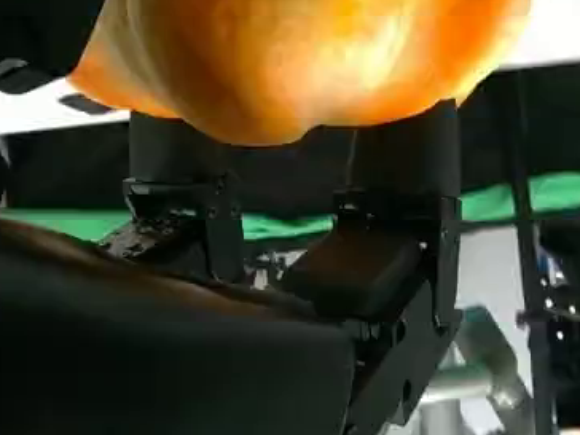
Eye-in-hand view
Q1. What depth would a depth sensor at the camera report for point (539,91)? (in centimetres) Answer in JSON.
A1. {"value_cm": 81.3}

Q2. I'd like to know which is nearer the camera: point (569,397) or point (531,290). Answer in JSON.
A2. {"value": "point (531,290)"}

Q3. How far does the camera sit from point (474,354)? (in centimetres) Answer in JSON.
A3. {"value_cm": 124.6}

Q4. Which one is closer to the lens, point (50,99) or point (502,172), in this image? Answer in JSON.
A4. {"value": "point (50,99)"}

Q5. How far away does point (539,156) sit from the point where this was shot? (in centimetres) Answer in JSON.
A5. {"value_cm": 80.4}

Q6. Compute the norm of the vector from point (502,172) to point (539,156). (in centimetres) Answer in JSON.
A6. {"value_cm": 5.3}

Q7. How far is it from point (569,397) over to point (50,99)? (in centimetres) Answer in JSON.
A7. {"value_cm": 510.4}

